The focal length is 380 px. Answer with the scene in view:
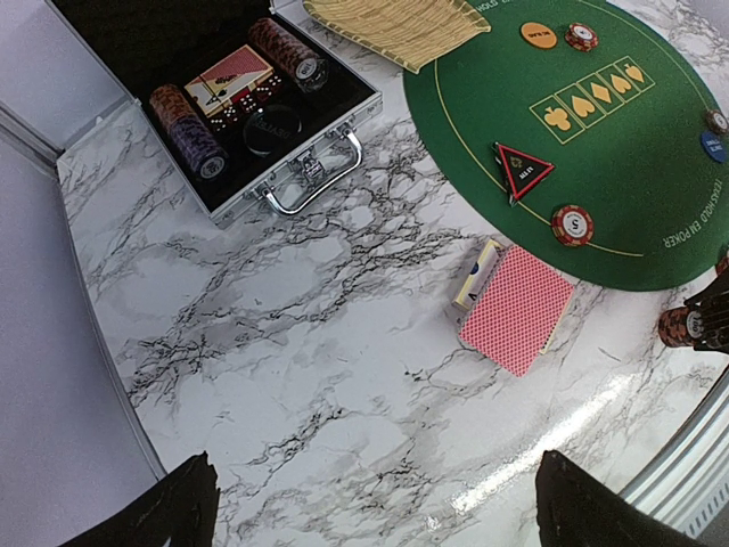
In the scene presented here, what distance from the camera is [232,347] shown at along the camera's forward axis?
330 mm

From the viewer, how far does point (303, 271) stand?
1.122ft

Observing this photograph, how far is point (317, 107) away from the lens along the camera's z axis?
1.205 feet

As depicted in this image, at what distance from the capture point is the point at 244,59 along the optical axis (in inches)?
14.71

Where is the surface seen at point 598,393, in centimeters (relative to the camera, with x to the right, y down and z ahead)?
(20.9, 10.4, 30.2)

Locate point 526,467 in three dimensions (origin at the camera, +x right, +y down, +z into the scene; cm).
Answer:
(13.6, 16.4, 29.2)

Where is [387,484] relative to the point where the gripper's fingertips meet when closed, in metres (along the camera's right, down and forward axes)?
(0.013, 0.120, 0.203)

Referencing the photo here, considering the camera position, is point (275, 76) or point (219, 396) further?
point (275, 76)

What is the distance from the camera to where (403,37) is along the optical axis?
38.5cm

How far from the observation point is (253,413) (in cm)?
31.6

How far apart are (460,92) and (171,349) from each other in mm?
399

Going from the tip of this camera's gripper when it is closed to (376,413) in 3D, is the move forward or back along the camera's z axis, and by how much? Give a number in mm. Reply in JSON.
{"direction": "forward", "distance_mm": 218}

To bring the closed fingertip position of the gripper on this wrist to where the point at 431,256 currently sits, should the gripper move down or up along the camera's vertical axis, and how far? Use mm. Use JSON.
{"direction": "up", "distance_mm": 75}

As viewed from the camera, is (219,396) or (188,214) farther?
(188,214)

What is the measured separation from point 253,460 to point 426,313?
0.665 ft

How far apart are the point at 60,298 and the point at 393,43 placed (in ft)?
1.51

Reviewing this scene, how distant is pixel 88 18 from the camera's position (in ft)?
0.73

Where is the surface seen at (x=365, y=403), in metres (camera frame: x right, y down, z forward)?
(-0.005, 0.104, 0.314)

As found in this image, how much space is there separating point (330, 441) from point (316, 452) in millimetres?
17

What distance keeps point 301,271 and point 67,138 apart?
413 mm

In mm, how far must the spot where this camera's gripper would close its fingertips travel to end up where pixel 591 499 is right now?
55

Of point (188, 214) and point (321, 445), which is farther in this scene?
point (188, 214)

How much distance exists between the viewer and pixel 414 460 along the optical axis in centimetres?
30.0

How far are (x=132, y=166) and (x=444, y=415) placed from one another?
430 mm

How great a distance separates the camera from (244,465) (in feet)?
1.00
